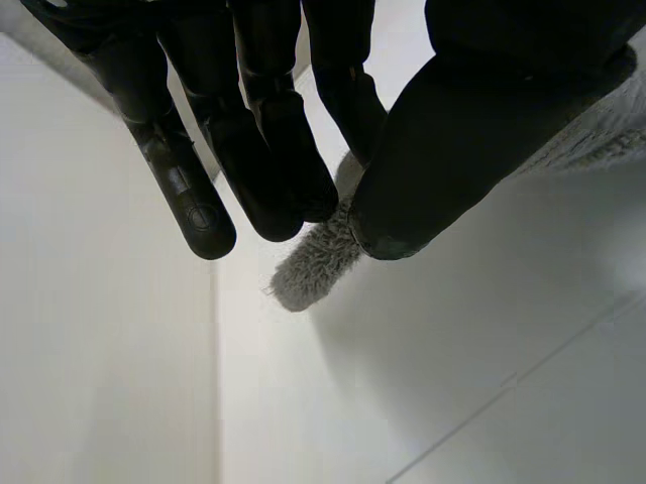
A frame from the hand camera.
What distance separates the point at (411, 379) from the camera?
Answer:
0.168 metres
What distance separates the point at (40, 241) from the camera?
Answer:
0.295 metres
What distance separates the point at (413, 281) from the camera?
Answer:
0.195 metres
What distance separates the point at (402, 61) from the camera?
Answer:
0.337 metres
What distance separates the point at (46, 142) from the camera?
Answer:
0.384 metres
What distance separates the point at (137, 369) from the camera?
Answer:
0.281 metres
